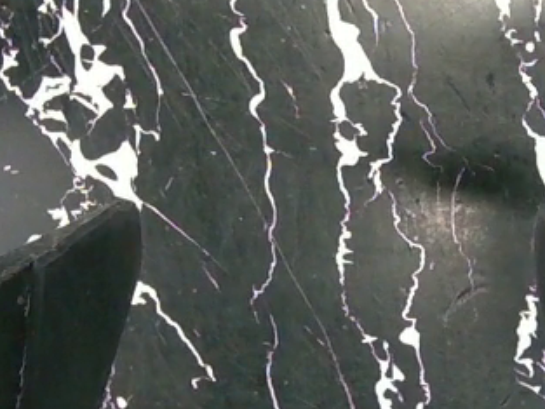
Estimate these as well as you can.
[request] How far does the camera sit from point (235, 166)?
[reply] 24.6 centimetres
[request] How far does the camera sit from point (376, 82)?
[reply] 22.1 centimetres
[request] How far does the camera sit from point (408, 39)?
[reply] 21.3 centimetres
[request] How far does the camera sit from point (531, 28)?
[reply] 19.9 centimetres
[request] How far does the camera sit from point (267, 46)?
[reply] 23.0 centimetres
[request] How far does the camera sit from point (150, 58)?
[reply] 24.6 centimetres
